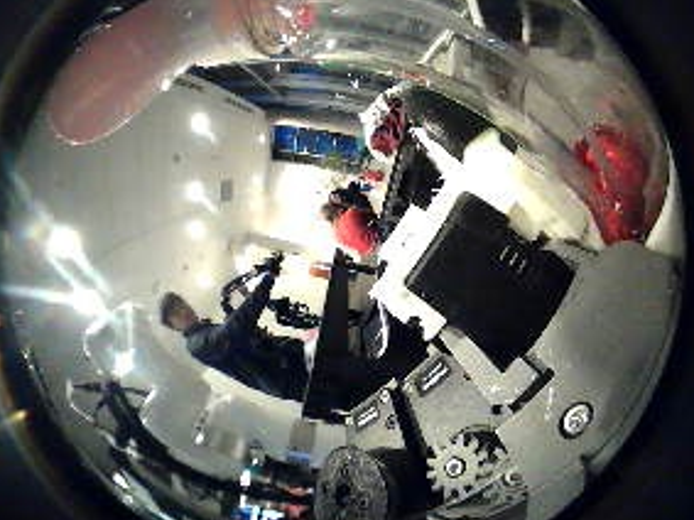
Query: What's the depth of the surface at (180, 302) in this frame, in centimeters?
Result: approximately 82.9 cm
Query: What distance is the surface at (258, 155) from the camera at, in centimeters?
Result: approximately 523.4 cm
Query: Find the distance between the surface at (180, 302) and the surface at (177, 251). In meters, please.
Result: approximately 3.653 m
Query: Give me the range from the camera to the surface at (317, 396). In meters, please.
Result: approximately 0.539 m
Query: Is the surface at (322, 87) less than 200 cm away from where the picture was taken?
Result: no
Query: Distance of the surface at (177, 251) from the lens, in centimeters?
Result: approximately 318.2 cm
